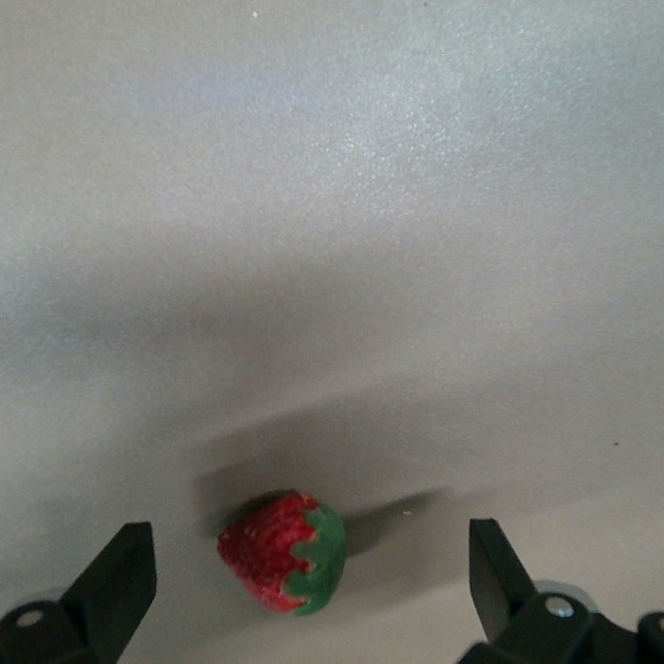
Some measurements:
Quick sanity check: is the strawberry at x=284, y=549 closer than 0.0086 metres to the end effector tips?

Nope

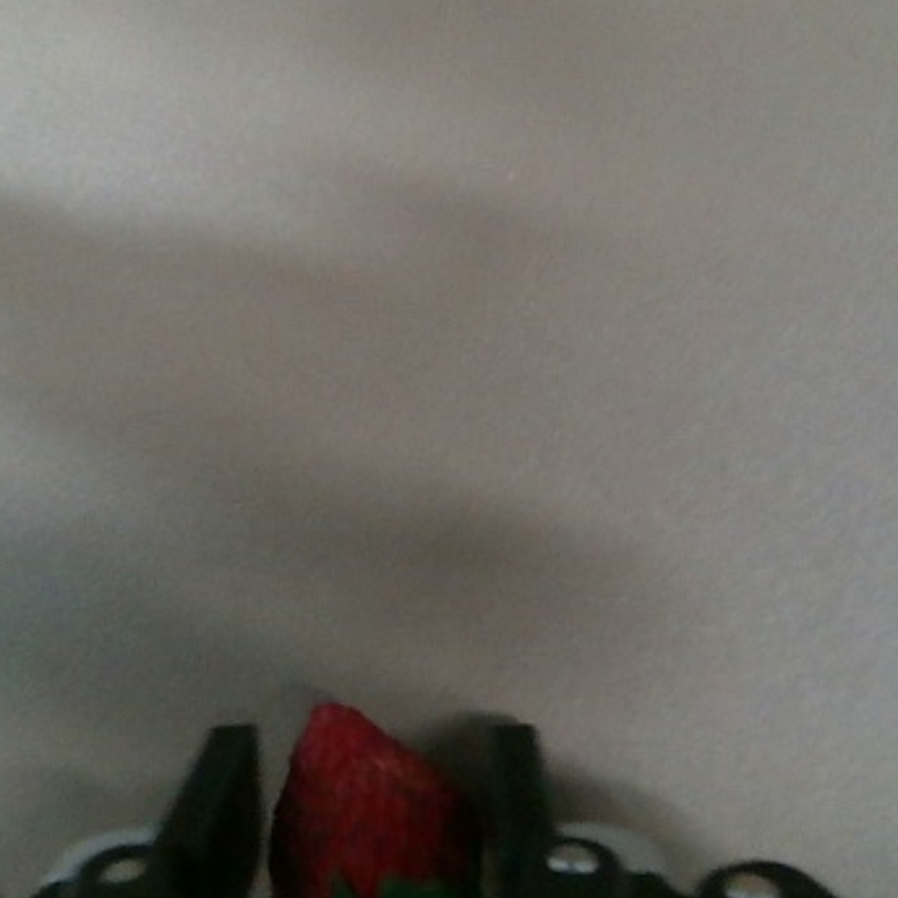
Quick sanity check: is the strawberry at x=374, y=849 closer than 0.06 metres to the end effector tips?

Yep

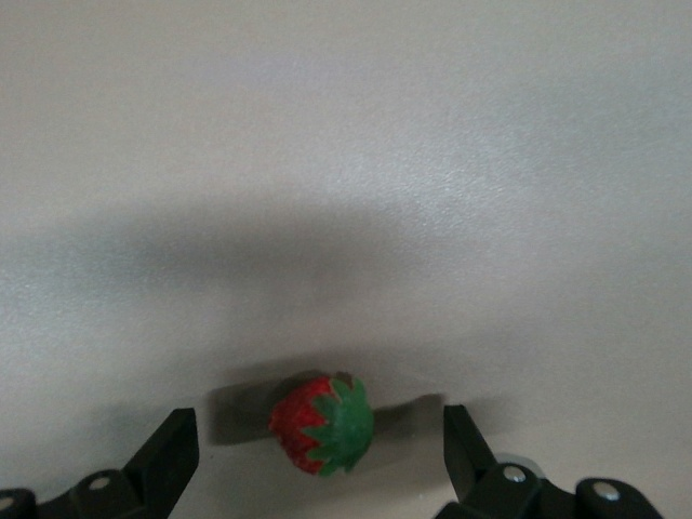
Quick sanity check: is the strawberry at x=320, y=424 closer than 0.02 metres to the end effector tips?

Nope

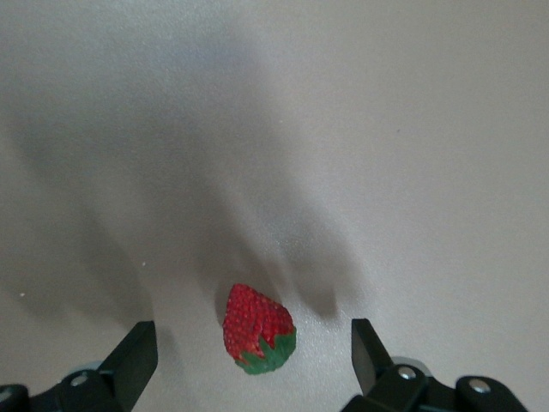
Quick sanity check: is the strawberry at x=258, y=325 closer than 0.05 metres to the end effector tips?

Yep

